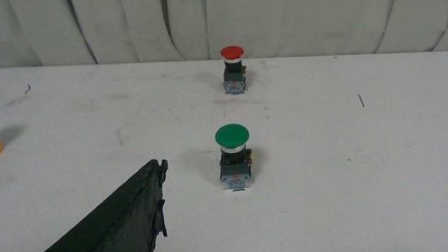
Operator: What's the left-right separation from the fingertips to the green-capped button at (233,135)? Reply in plain English.
Robot: 46mm to the left.
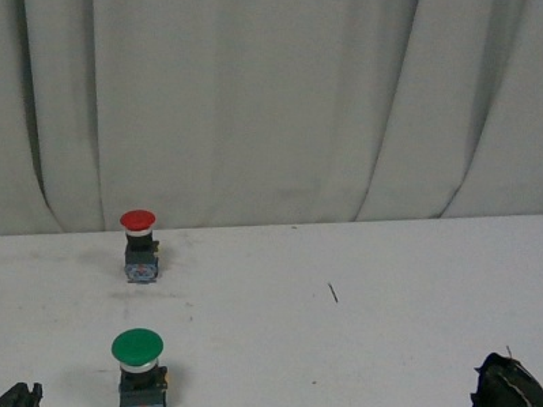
Operator: What's the left-right separation from the fingertips to the green-capped button at (138,346)? Reply in plain English.
Robot: 48mm to the left.
